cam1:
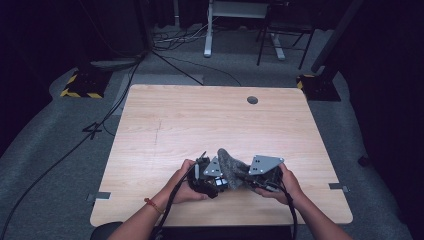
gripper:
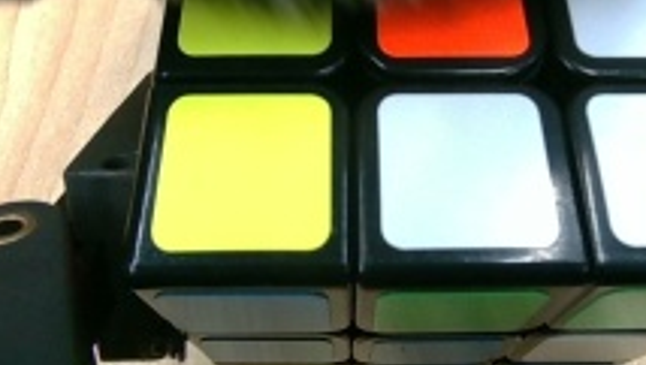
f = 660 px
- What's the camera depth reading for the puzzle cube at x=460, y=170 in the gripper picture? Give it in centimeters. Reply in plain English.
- Roughly 6.7 cm.
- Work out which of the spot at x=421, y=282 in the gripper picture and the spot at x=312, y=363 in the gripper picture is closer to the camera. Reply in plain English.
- Should be the spot at x=421, y=282 in the gripper picture.
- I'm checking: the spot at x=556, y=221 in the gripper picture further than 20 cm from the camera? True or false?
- false
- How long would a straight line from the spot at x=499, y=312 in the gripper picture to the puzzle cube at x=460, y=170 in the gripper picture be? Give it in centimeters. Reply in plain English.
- The distance is about 1.7 cm.
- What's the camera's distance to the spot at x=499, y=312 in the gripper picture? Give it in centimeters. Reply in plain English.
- That's 7.2 cm.
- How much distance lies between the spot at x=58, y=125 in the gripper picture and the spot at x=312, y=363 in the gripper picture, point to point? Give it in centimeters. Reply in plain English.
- My estimate is 10.0 cm.
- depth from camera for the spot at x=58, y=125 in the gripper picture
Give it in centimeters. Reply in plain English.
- Roughly 16.9 cm.
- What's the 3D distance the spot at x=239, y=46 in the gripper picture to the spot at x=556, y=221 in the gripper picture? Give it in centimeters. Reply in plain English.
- It's about 3.9 cm.
